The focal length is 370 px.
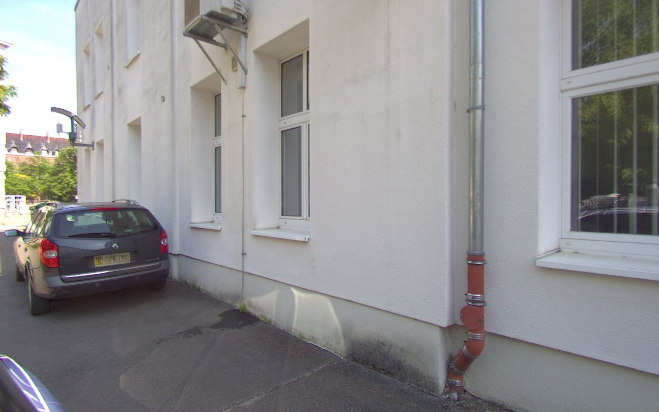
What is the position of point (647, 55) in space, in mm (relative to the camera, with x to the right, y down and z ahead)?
(1962, -902, 2293)

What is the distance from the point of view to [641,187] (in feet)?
8.49

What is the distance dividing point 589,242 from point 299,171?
9.68 ft

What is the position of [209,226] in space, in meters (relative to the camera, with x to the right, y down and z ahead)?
(-2.08, 0.34, 6.41)

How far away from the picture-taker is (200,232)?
585 centimetres

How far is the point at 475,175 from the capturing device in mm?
2754

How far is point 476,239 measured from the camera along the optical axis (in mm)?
2570

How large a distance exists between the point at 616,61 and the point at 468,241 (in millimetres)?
1466

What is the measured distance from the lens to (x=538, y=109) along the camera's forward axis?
2372mm

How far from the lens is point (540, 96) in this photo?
2.36 metres

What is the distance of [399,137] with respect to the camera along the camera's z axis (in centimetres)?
303

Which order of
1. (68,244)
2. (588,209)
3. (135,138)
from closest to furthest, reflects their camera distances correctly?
(588,209), (68,244), (135,138)

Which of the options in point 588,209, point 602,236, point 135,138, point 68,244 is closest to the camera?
point 602,236

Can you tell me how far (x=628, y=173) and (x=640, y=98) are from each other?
51cm

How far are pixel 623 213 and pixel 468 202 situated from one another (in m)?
1.06

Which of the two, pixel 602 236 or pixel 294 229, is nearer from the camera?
pixel 602 236

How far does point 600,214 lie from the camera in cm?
269

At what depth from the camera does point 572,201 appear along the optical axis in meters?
2.58

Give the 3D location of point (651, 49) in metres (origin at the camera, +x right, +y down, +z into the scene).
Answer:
(1.98, -0.93, 2.28)

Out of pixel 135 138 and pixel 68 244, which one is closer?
pixel 68 244

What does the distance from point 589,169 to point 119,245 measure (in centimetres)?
521

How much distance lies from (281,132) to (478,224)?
9.91 ft

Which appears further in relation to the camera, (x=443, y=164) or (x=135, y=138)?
(x=135, y=138)
